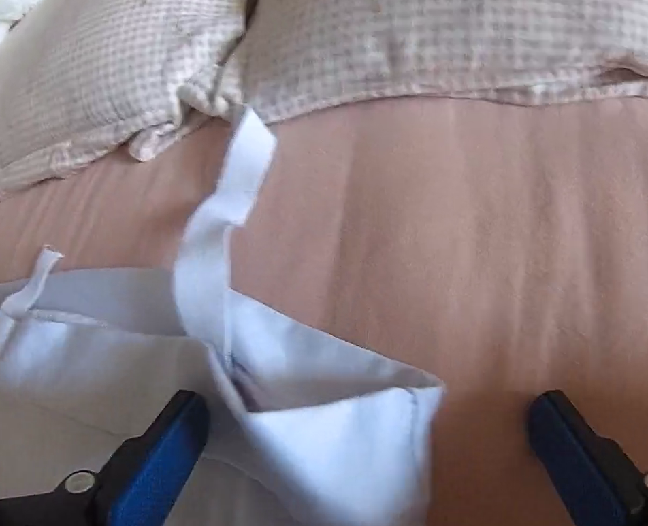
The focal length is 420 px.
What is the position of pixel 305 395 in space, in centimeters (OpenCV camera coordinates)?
(-0.5, 3.4, 10.4)

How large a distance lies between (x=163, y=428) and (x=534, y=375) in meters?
0.088

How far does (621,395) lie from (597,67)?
11.2 centimetres

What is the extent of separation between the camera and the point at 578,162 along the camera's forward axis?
114 mm

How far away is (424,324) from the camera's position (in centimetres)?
10.7

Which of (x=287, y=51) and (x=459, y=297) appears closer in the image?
(x=459, y=297)

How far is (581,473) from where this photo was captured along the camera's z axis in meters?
0.061

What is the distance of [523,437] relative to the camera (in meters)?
0.086

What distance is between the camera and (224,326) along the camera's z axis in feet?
0.366

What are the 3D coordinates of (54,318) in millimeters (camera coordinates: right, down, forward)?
(-112, 21, 147)

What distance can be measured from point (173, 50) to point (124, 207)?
7.2 centimetres

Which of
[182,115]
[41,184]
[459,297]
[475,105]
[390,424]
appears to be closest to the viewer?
[390,424]

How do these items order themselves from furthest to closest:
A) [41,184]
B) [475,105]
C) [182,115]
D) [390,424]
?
[41,184]
[182,115]
[475,105]
[390,424]

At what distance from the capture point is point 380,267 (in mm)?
118

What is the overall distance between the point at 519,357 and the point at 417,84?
3.85 inches

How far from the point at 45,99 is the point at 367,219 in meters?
0.194

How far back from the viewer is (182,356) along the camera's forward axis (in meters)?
0.113

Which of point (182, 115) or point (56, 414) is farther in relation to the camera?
point (182, 115)

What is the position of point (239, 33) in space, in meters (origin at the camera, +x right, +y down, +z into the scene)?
(-0.039, -0.100, 0.163)

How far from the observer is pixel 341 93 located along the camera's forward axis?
0.474 feet

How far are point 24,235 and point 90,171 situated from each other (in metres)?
0.060

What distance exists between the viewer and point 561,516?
7.3 centimetres
